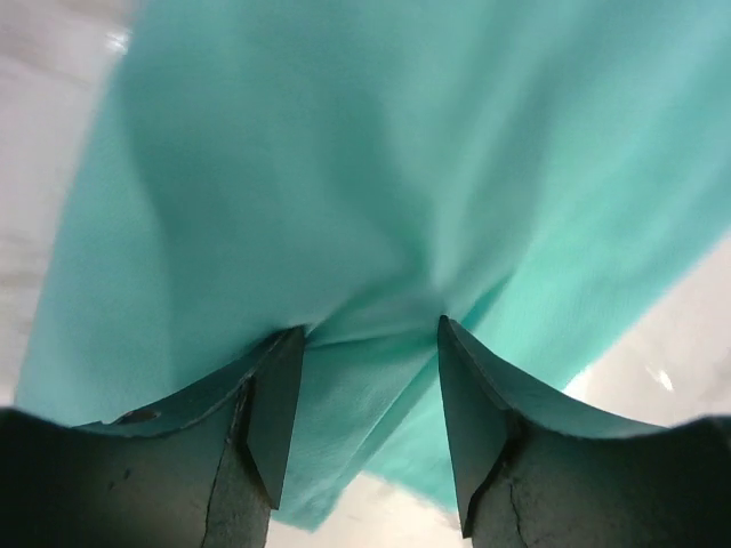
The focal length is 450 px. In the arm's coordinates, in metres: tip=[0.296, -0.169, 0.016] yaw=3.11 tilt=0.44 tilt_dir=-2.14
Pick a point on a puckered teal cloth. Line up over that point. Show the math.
Puckered teal cloth: pixel (344, 171)
Spot straight below the gripper: (363, 322)
Error right in the image ~ -0.005 m
Error up in the image ~ 0.053 m
Image right, in the arm's axes = (cos(yaw), sin(yaw)) = (cos(3.11), sin(3.11)) = (-1.000, 0.032)
Image up, in the arm's axes = (-sin(yaw), cos(yaw)) = (-0.032, -1.000)
Move = error right * image right + error up * image up = -0.005 * (-1.000, 0.032) + 0.053 * (-0.032, -1.000) = (0.003, -0.053) m
New position = tip + move = (0.296, -0.169) + (0.003, -0.053) = (0.299, -0.222) m
Length of the move = sqrt(0.003**2 + (-0.053)**2) = 0.053 m
Lined up already (within 0.02 m)? 0.053 >= 0.02, so no
